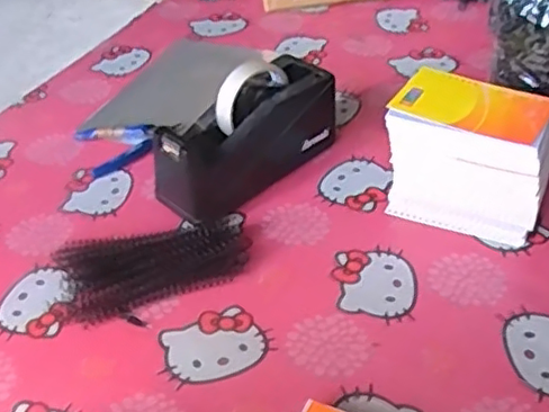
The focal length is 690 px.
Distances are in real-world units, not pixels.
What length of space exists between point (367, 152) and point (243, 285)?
0.241 m

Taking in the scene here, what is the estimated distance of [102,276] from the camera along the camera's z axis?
0.617 meters

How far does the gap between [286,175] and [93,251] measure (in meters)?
0.221

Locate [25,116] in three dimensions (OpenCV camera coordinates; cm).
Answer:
(-32.1, -11.5, 88.0)

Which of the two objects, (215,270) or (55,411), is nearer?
(55,411)

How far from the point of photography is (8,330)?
596 millimetres

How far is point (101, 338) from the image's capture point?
587 mm

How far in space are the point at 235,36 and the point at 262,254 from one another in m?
0.498

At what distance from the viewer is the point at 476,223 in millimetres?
648

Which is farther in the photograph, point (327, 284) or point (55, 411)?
point (327, 284)

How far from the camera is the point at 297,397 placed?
1.730 feet

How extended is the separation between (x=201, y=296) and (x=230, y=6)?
2.164ft

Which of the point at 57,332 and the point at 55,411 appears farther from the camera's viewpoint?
the point at 57,332

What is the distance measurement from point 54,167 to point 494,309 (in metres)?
0.505

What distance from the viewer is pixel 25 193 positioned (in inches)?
29.87

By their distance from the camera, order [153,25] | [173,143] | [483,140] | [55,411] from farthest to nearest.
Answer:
[153,25], [173,143], [483,140], [55,411]

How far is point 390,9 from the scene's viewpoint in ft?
3.466

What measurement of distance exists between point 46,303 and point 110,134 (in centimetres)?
26.4

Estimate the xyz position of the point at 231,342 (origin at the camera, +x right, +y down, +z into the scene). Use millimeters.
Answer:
(-36, 114, 573)

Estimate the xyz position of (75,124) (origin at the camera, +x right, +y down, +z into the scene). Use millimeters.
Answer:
(-251, -103, 862)

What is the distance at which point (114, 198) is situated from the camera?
73.7cm

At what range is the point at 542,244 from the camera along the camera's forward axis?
643 millimetres

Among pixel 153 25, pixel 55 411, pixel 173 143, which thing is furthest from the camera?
pixel 153 25
